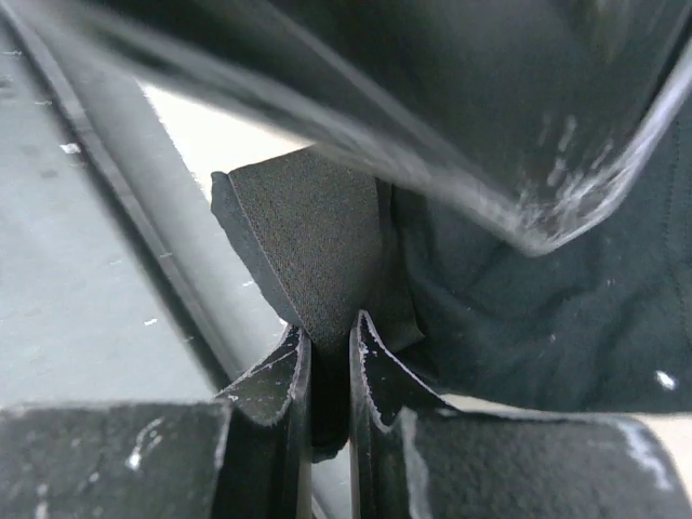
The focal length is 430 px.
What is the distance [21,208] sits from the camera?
0.576ft

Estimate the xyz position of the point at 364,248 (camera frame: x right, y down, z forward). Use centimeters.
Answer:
(0.6, -0.5, 12.9)

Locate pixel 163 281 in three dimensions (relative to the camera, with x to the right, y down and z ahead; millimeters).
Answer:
(-76, 8, 177)

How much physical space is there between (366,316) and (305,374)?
39mm

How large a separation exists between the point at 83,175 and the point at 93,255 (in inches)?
1.30

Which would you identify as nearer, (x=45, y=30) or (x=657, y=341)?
(x=657, y=341)

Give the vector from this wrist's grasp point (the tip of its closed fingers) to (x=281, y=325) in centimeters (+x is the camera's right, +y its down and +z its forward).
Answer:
(-2.2, 0.5, 2.4)

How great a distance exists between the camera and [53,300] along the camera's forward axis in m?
0.177

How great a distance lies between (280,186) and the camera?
0.399 feet

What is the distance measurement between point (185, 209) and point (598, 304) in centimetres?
15.8

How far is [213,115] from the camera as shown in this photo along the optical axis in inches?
6.52

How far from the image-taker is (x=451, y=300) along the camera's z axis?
14.6 centimetres

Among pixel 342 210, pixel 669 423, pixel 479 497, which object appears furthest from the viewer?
pixel 669 423

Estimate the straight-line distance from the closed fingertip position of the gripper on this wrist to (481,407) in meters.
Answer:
0.063

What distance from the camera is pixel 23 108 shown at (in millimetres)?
172

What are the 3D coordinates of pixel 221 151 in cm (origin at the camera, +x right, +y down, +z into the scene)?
(-4.9, -4.4, 16.6)

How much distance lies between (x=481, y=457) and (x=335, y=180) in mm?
104

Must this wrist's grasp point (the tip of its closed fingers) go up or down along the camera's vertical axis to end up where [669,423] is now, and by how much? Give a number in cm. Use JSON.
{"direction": "down", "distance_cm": 3.9}

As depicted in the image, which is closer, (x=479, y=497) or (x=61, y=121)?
(x=479, y=497)

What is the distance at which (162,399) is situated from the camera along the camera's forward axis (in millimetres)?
177

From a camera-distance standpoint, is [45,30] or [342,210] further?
[45,30]

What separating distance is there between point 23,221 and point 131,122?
0.062 m

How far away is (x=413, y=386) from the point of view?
0.085 meters

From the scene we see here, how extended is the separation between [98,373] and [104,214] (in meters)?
0.067

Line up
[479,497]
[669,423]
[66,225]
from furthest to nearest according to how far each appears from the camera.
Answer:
[66,225], [669,423], [479,497]

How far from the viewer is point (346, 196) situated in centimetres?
12.7

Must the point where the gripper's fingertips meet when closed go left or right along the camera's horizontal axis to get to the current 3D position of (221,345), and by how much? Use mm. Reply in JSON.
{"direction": "left", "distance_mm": 49}
